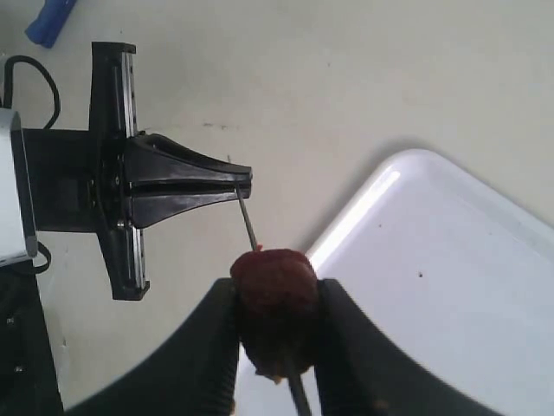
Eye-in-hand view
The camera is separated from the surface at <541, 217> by 10.0 in.
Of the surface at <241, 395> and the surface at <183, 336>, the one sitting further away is the surface at <241, 395>.
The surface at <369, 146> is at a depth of 13.1 in.
